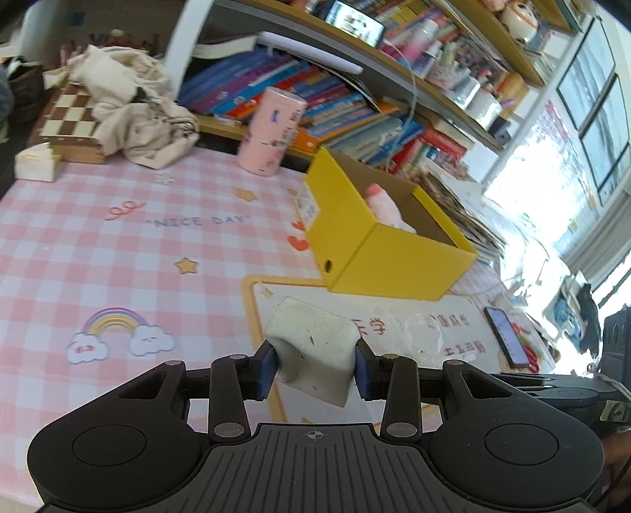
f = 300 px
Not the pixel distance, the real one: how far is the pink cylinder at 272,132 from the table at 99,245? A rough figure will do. roughly 35 cm
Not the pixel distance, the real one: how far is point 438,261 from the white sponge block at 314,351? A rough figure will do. roughly 34 cm
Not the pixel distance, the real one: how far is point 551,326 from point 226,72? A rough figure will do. roughly 275 cm
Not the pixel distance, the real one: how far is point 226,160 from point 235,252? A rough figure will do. roughly 27 cm
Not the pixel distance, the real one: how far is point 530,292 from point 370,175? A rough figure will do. roughly 163 cm
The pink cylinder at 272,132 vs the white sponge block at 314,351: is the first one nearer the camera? no
